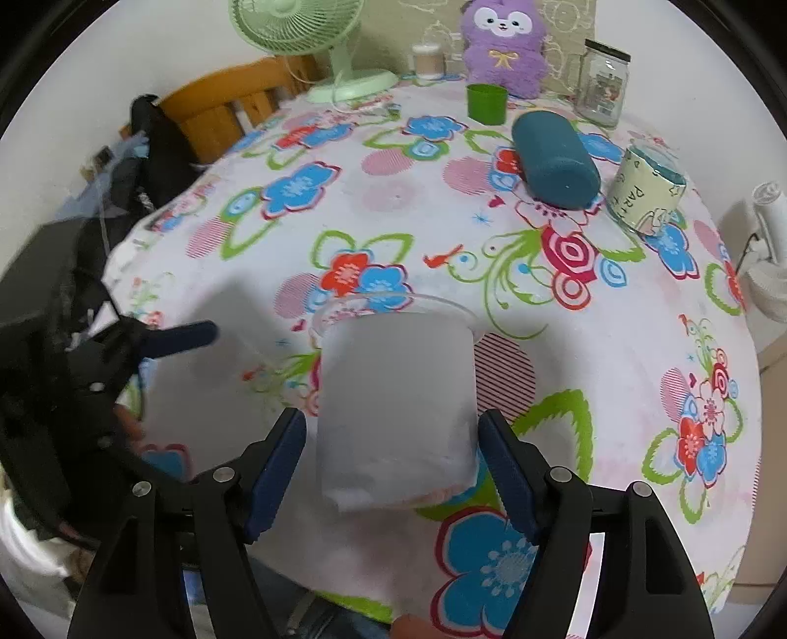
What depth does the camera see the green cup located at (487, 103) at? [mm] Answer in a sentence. It's roughly 268 mm from the lens.
